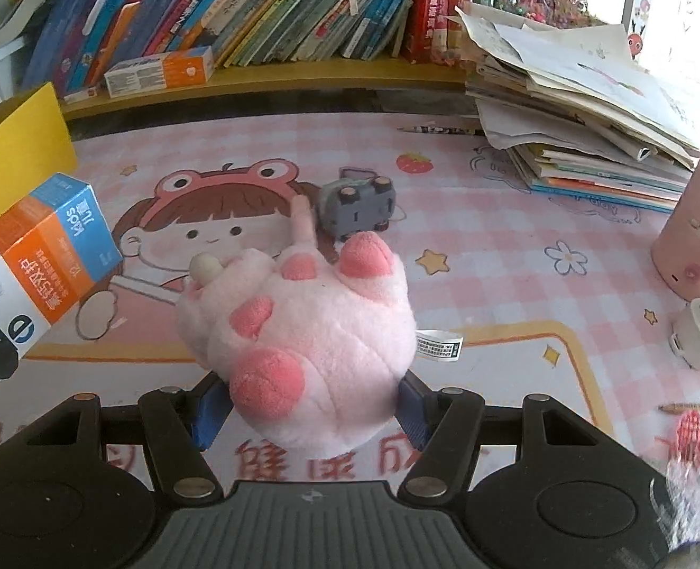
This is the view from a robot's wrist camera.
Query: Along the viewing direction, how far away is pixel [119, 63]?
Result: 16.6 in.
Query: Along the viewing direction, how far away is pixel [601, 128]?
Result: 12.4 in.
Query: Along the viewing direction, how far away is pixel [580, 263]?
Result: 11.9 in.
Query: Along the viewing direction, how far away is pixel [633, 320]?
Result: 10.3 in.
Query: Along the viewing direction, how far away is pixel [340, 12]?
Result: 17.3 in.
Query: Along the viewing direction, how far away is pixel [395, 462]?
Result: 7.7 in.
